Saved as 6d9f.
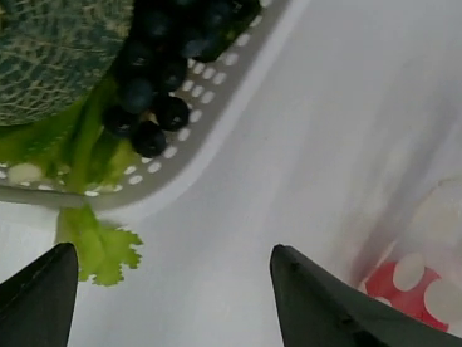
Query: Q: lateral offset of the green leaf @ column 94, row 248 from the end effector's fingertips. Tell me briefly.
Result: Around 4.2 centimeters to the left.
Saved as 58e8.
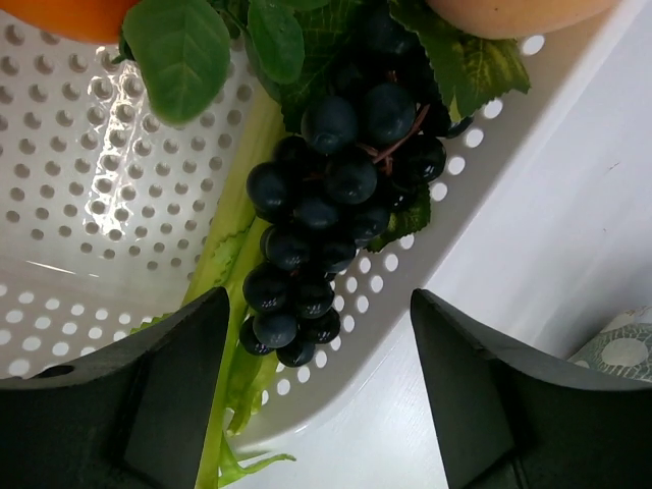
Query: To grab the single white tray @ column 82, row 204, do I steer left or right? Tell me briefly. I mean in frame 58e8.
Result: The single white tray @ column 82, row 204? left.
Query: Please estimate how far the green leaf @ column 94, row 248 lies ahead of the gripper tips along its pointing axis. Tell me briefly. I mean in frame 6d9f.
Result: 5.2 centimeters.
